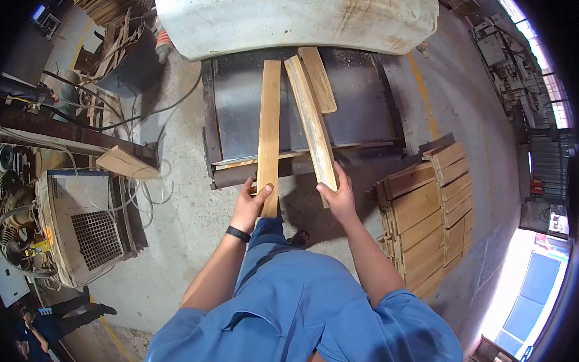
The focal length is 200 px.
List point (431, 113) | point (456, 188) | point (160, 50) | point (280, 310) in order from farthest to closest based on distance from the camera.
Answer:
point (431, 113), point (456, 188), point (160, 50), point (280, 310)

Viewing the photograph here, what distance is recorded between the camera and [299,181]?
1428mm

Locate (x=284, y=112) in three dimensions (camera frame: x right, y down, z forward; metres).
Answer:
(-0.015, -0.215, 0.598)

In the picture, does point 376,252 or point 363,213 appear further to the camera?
point 363,213

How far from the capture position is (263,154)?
48.7 centimetres

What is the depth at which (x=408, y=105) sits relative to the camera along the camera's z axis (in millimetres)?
1639

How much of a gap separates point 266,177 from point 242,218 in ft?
0.393

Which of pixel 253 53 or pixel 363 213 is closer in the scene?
pixel 253 53

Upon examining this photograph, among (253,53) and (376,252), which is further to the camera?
(253,53)

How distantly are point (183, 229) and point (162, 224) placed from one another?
193 millimetres

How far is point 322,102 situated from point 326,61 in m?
0.211

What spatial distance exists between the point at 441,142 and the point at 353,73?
5.917 feet

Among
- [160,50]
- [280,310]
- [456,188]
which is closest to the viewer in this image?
[280,310]

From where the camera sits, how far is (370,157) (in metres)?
0.641

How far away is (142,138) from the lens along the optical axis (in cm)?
127.2

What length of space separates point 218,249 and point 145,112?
156.1cm

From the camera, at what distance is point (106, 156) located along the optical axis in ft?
2.338

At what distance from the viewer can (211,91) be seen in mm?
546

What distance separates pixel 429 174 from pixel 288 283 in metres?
1.452

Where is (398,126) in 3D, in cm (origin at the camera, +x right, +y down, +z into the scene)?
(41.9, -21.5, 65.8)

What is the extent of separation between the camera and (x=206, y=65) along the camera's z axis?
545 mm

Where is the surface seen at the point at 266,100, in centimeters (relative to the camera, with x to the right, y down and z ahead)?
(-6.0, -22.0, 50.8)

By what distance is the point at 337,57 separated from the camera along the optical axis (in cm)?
62.8
